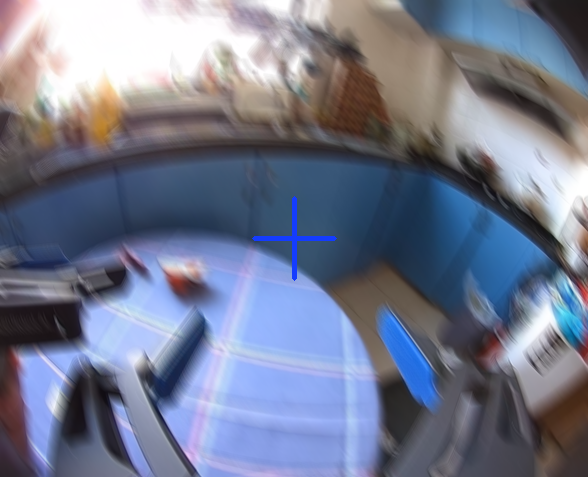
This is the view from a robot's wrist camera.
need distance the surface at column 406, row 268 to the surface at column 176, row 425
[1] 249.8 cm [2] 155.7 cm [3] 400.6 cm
2
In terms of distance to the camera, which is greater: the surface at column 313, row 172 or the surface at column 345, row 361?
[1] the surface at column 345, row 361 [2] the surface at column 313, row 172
2
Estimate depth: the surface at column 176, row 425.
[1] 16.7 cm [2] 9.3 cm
1
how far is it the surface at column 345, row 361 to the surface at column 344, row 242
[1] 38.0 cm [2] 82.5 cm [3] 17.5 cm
2
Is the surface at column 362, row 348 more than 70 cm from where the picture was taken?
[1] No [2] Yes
1
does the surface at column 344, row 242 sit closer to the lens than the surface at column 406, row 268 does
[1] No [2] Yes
2
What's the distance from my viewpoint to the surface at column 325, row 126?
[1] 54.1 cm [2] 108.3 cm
2
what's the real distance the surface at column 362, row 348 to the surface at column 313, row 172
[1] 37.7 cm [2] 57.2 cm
2
